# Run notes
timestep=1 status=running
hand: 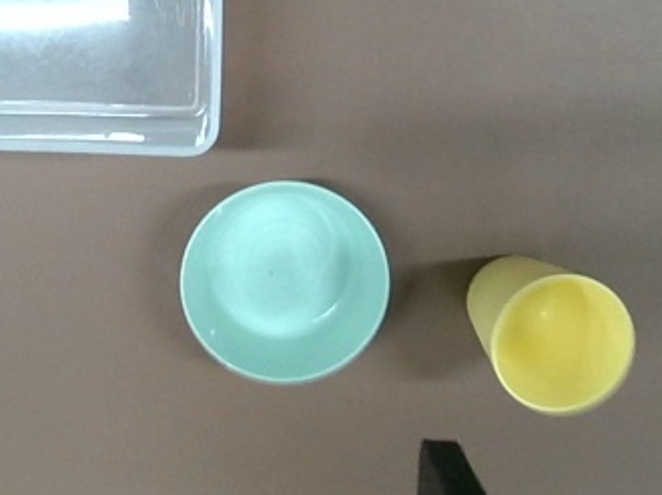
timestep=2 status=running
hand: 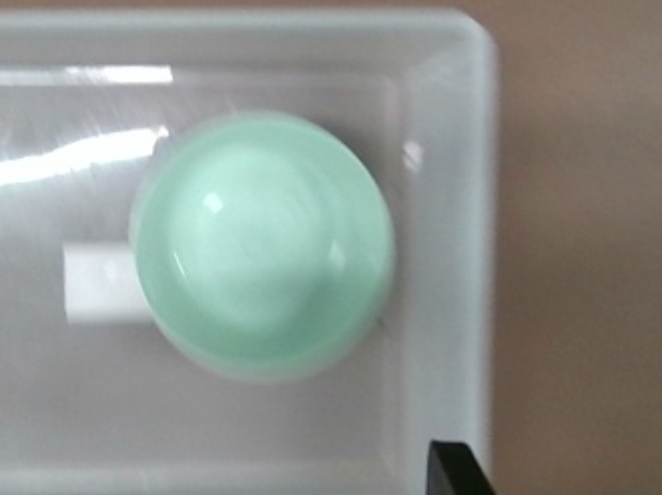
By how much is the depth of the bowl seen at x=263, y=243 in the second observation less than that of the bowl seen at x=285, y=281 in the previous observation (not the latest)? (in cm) 8.9
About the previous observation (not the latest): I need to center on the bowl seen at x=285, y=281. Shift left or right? right
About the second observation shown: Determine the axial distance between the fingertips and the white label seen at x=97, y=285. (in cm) 23.7
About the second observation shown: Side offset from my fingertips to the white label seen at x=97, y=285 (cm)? 6.7 to the left
